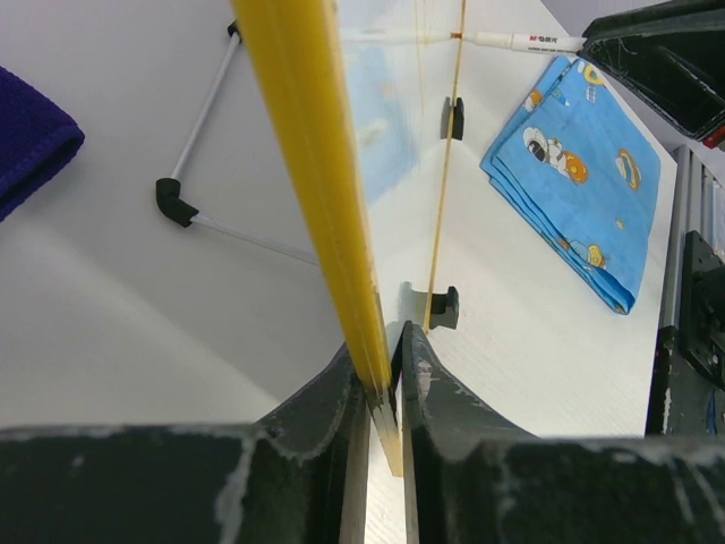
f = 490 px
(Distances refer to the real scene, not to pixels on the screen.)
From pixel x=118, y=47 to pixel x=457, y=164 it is 23.3 centimeters.
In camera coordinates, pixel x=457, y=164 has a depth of 37.5 centimeters.
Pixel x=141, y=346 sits 21.1 centimeters from the camera.
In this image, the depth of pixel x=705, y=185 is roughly 64.5 centimeters.
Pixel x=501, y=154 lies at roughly 39.9 centimeters from the camera.
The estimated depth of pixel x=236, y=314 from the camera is 23.8 centimeters.
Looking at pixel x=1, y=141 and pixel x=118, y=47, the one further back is pixel x=118, y=47.
